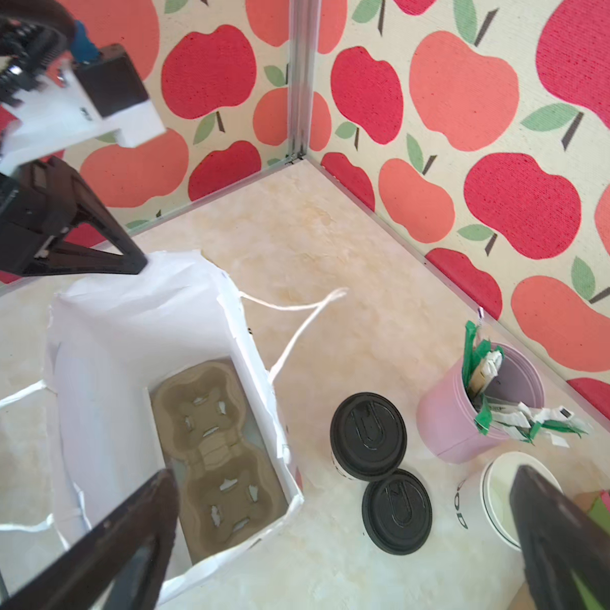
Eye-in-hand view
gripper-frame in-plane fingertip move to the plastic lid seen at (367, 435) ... 29 millimetres right / 216 millimetres down
